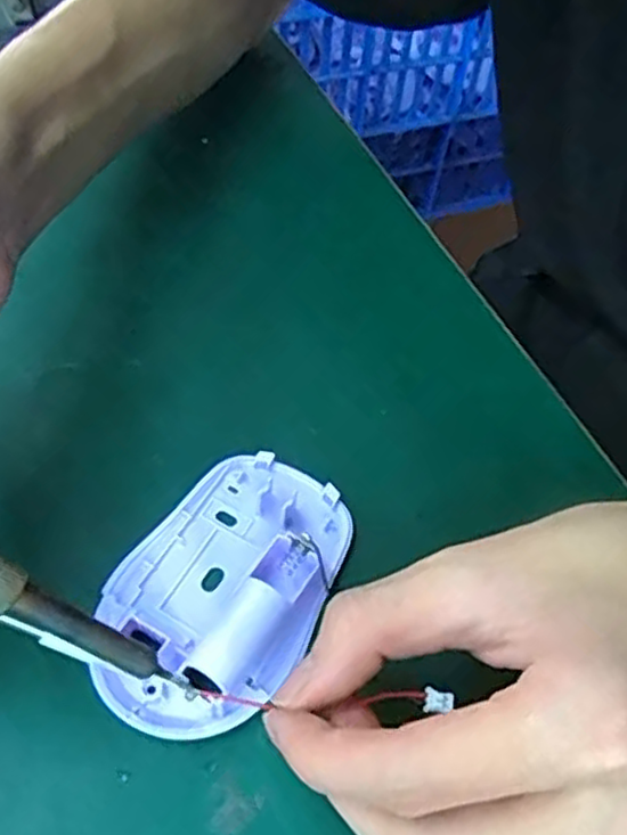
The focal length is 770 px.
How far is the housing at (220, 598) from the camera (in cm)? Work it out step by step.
Edges: (335, 487), (113, 714)
Real span ≈ 9.9 cm
Span in pixels = √((335 − 113)² + (714 − 487)²) = 318 px
Depth = focal length × real span / span in pixels = 770 × 9.9 / 318 = 24.0 cm
